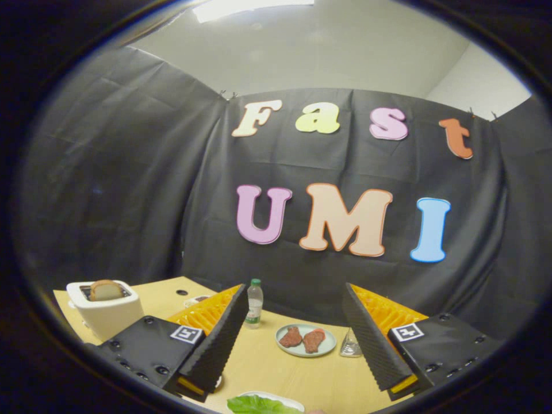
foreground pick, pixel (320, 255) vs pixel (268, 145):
Pixel (320, 255)
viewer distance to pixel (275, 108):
0.91 meters
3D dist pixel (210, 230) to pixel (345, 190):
0.70 meters
